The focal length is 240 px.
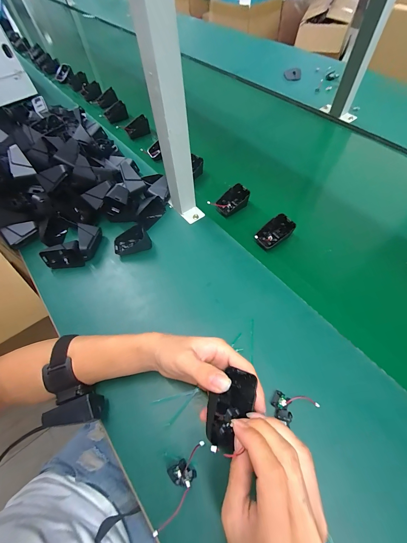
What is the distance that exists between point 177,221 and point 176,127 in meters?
0.182

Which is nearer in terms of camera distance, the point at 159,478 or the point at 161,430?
the point at 159,478

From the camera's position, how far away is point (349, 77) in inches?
23.81

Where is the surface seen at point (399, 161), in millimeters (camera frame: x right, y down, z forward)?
(492, -275, 611)

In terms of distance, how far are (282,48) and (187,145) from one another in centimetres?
95.2

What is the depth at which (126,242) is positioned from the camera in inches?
19.28

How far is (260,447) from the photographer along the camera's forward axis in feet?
0.606

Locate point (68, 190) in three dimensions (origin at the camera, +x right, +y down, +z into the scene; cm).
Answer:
(-26.7, -16.1, 48.3)

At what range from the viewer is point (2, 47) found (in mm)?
667

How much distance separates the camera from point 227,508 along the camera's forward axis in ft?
0.650

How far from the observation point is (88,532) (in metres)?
0.335

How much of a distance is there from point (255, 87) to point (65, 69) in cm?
68.5

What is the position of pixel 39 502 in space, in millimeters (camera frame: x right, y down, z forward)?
(-244, 345, 363)

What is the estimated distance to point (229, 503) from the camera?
0.198 metres

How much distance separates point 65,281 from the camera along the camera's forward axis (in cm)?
45.3

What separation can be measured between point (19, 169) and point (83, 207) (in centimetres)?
12.0

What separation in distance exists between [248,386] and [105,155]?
58.4 centimetres

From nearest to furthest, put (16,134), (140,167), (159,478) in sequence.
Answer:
1. (159,478)
2. (16,134)
3. (140,167)

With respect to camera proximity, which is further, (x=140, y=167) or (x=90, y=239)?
(x=140, y=167)

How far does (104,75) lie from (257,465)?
7.323 feet

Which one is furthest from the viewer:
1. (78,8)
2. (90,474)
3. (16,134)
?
(78,8)

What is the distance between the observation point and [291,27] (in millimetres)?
1728

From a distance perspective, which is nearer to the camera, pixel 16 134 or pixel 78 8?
pixel 16 134
